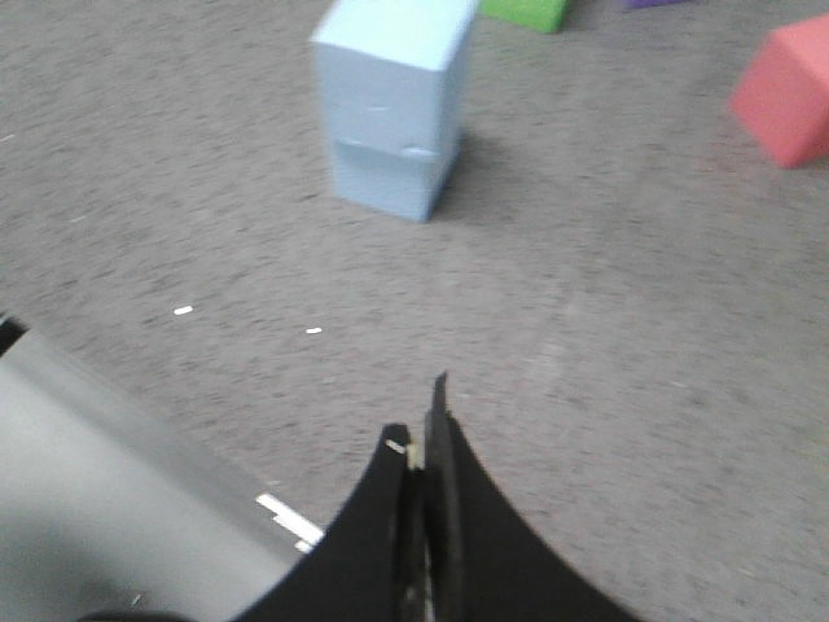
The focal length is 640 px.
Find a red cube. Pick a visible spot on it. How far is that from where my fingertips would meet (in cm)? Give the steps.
Where the fingertips would meet: pixel (426, 471), depth ≈ 11.7 cm
Red cube: pixel (781, 96), depth ≈ 39.0 cm
Forward = object depth - fingertip depth = 39.0 - 11.7 = 27.3 cm
Right of the fingertips ≈ 22.2 cm
Down from the fingertips ≈ -15.3 cm
Total distance = √(forward² + right² + down²) = √(27.3² + 22.2² + (-15.3)²) = 38.4 cm
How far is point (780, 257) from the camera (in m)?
0.375
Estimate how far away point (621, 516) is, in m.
0.301
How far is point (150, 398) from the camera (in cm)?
32.4
